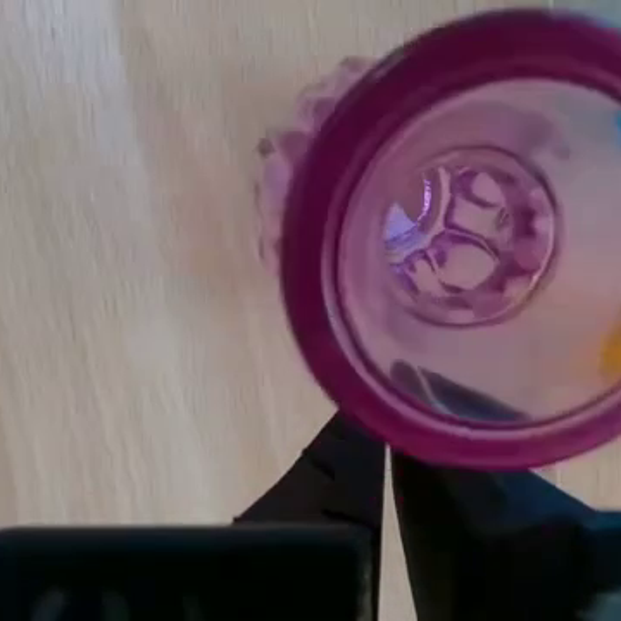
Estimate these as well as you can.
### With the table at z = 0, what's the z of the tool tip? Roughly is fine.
approximately 6 cm

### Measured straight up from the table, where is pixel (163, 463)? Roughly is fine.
approximately 0 cm

